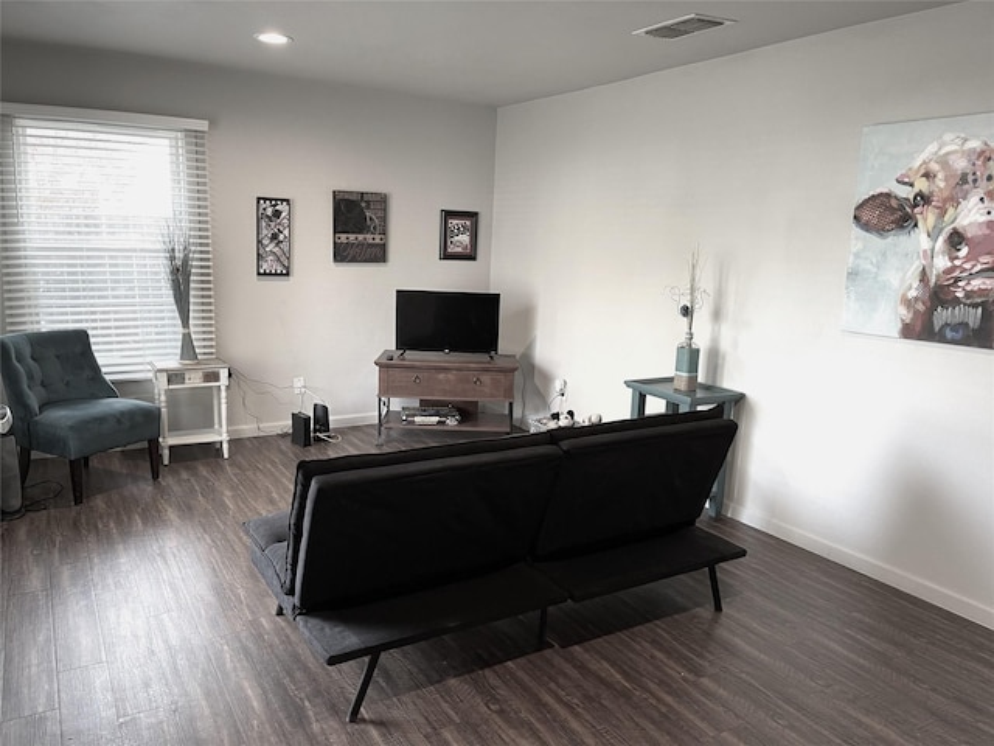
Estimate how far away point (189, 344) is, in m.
4.871
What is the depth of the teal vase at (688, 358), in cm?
413.3
